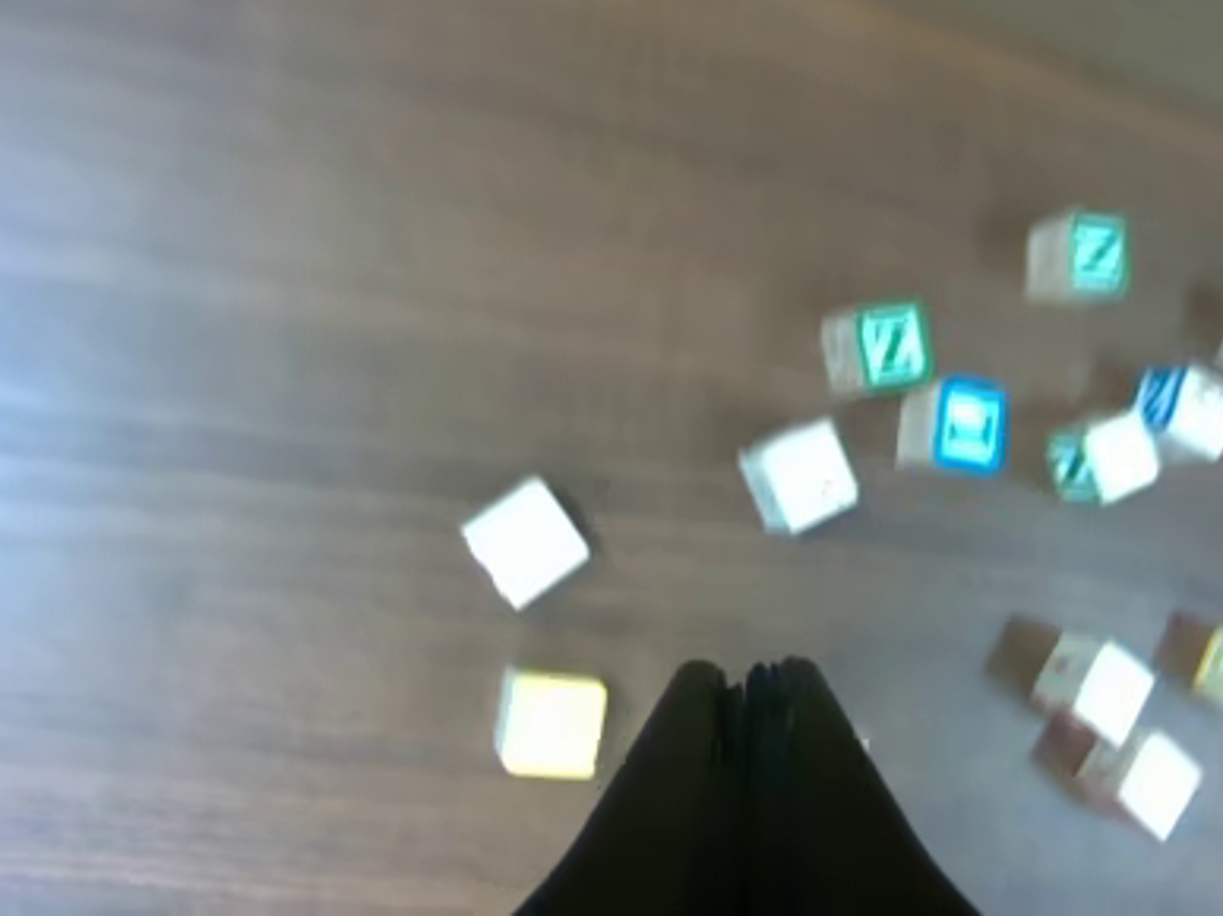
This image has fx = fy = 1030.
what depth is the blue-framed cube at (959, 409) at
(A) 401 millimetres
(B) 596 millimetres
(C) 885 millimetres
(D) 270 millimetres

(A)

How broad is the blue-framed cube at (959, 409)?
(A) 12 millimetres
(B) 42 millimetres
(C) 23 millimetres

(B)

